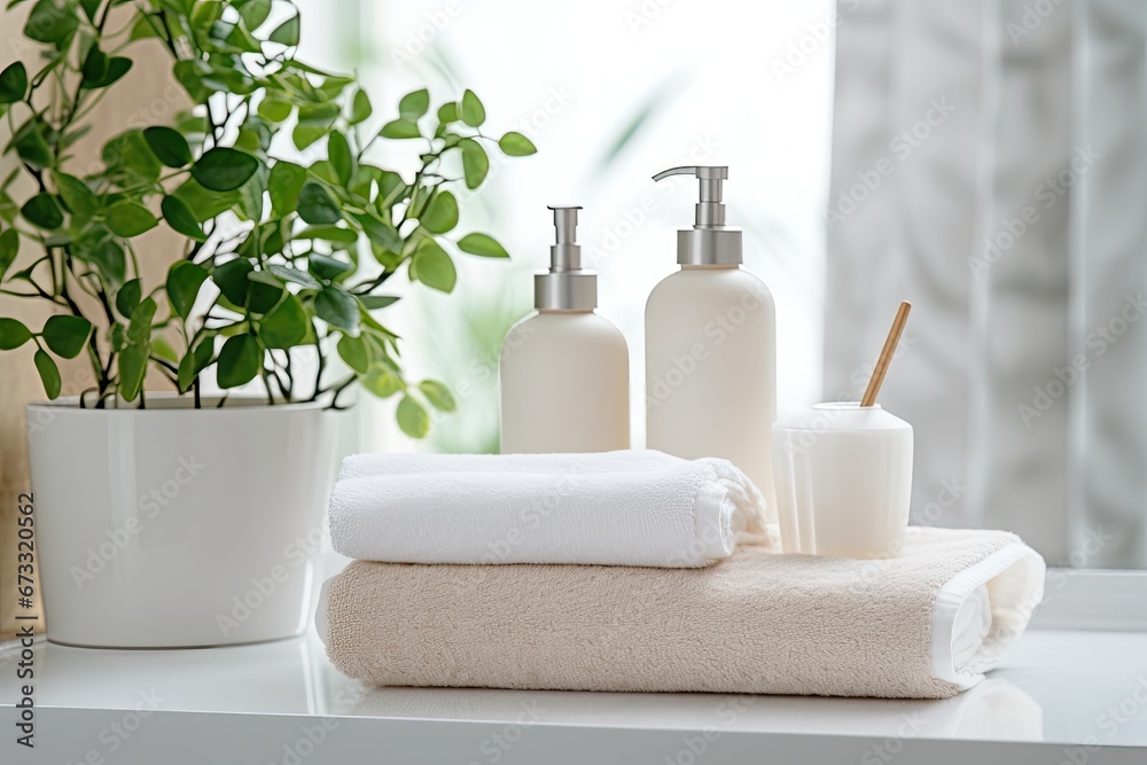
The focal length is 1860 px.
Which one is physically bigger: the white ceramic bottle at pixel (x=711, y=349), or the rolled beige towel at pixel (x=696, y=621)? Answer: It'd be the rolled beige towel.
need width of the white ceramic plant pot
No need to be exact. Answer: I'd estimate 158mm.
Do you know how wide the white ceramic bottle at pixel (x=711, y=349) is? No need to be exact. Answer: Around 68mm across.
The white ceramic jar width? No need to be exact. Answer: Approximately 68mm.
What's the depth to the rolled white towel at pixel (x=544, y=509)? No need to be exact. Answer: Roughly 889mm from the viewpoint.
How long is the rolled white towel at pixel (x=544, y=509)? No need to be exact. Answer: My estimate is 207mm.
